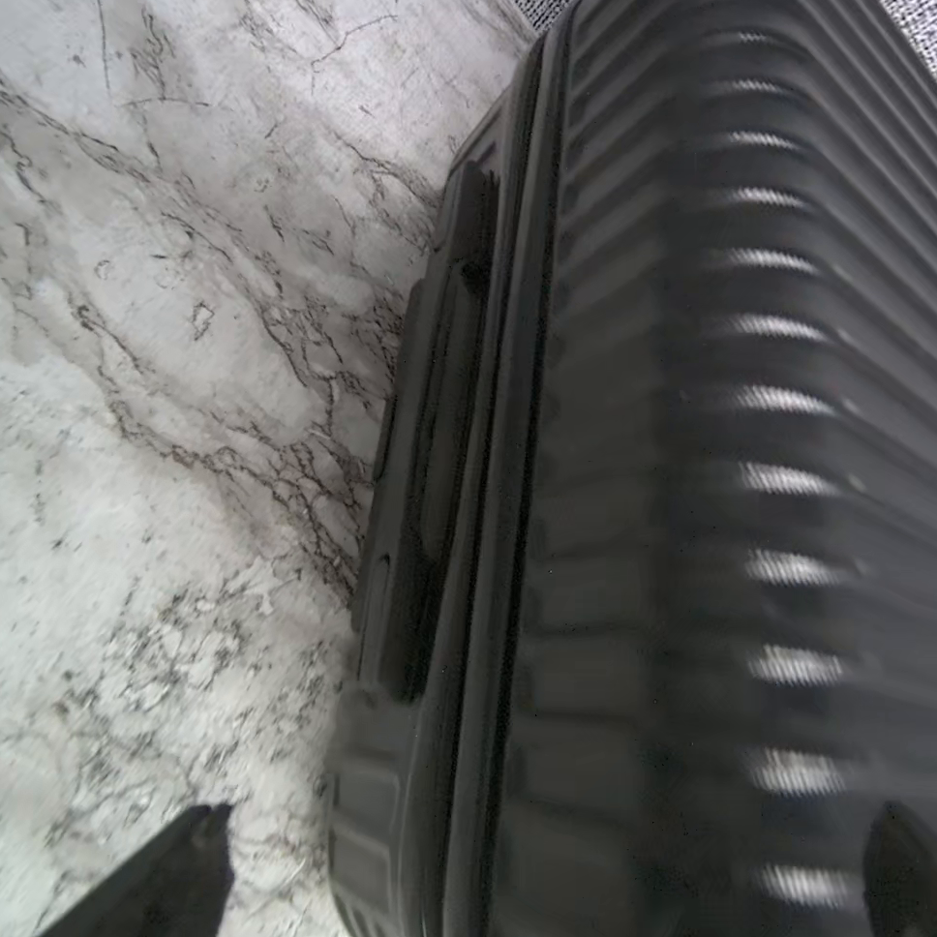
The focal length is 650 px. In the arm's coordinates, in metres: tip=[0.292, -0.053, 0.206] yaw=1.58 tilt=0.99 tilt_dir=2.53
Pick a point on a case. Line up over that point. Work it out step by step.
Case: pixel (740, 479)
Spot straight below the gripper: (174, 733)
Gap right in the image: about 0.046 m
Gap up in the image: about 0.057 m
Image right, in the arm's axes = (cos(yaw), sin(yaw)) = (cos(1.58), sin(1.58)) = (-0.009, 1.000)
Image up, in the arm's axes = (-sin(yaw), cos(yaw)) = (-1.000, -0.009)
Move = gap right * image right + gap up * image up = 0.046 * (-0.009, 1.000) + 0.057 * (-1.000, -0.009) = (-0.057, 0.045) m
Goal = tip + move = (0.292, -0.053) + (-0.057, 0.045) = (0.235, -0.008) m
Distance to move = sqrt((-0.057)^2 + 0.045^2) = 0.073 m
Lined up already (within 0.02 m)? 0.073 >= 0.02, so no
